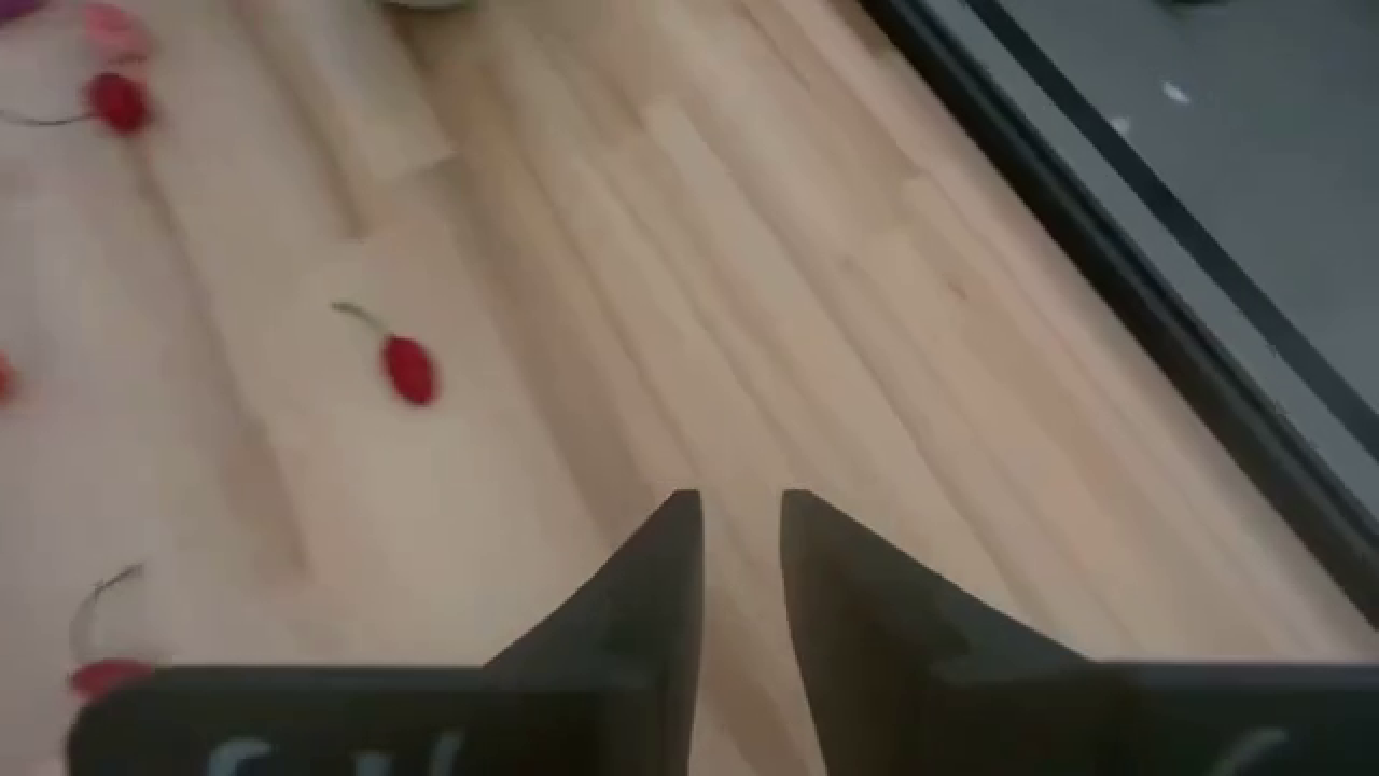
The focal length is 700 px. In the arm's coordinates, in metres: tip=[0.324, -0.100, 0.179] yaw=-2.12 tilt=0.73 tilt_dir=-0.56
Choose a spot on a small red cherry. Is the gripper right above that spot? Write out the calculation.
Small red cherry: pixel (117, 98)
Going straight down, the gripper lands at: (701, 602)
Gap right in the image ~ -0.296 m
Gap up in the image ~ 0.240 m
Image right, in the arm's axes = (cos(yaw), sin(yaw)) = (cos(-2.12), sin(-2.12)) = (-0.522, -0.853)
Image up, in the arm's axes = (-sin(yaw), cos(yaw)) = (0.853, -0.522)
Move = gap right * image right + gap up * image up = -0.296 * (-0.522, -0.853) + 0.240 * (0.853, -0.522) = (0.359, 0.127) m
Target = tip + move = (0.324, -0.100) + (0.359, 0.127) = (0.683, 0.027) m
Length of the move = sqrt(0.359**2 + 0.127**2) = 0.381 m
Lined up (within 0.02 m)? 0.381 >= 0.02, so no
